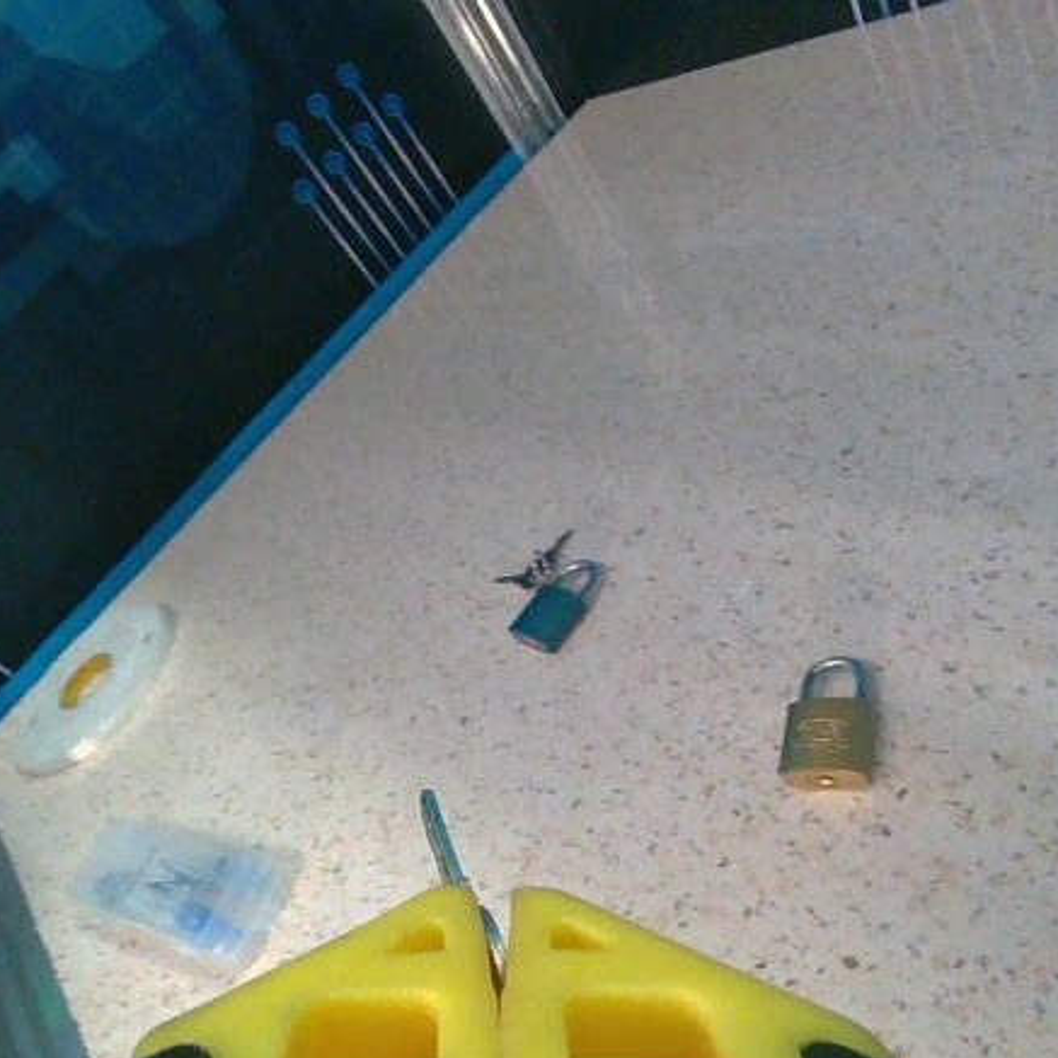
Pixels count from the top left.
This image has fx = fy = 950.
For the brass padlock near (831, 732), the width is 2.5 centimetres.
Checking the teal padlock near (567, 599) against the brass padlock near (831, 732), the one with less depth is the brass padlock.
